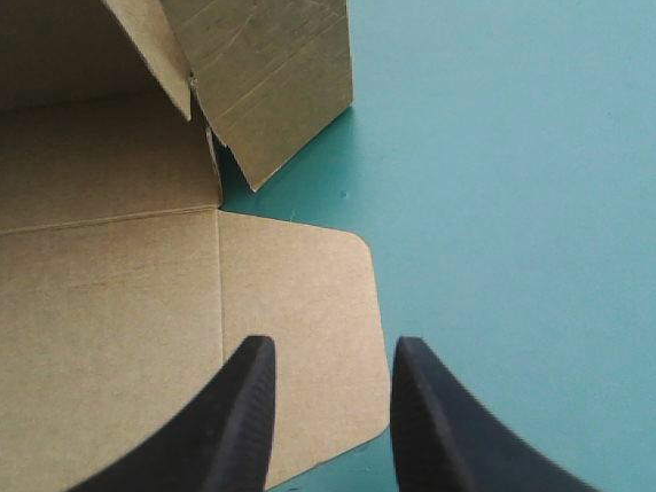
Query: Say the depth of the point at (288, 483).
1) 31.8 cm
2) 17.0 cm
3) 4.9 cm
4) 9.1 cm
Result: 1)
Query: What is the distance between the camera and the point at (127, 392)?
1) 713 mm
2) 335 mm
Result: 2)
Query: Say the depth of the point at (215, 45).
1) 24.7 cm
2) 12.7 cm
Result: 1)
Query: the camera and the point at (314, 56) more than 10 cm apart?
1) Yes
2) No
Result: 1)
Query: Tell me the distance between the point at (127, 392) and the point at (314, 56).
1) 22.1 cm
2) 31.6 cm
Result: 1)
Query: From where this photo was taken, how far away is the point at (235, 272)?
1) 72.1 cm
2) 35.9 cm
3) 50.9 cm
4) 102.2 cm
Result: 2)
